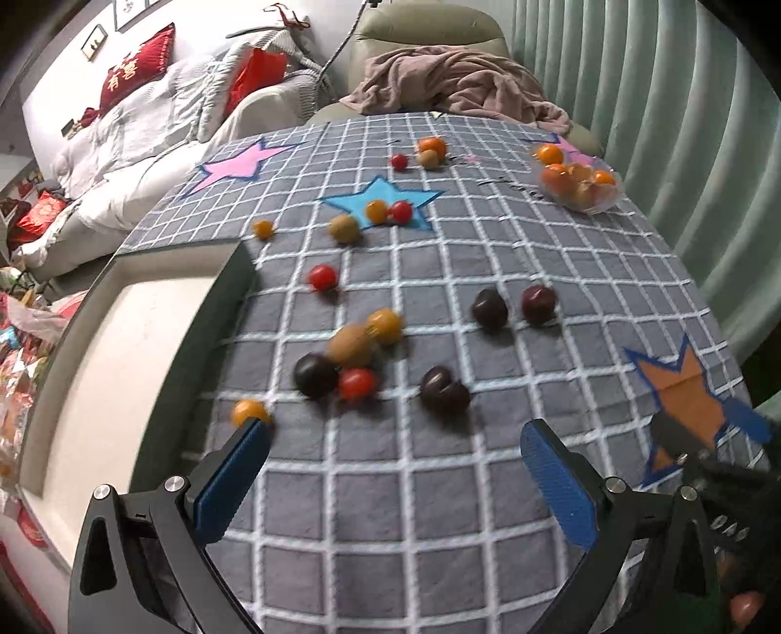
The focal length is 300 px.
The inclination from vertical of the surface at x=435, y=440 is 90°.
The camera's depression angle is 52°.
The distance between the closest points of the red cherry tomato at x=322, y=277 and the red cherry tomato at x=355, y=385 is 7.1 cm.
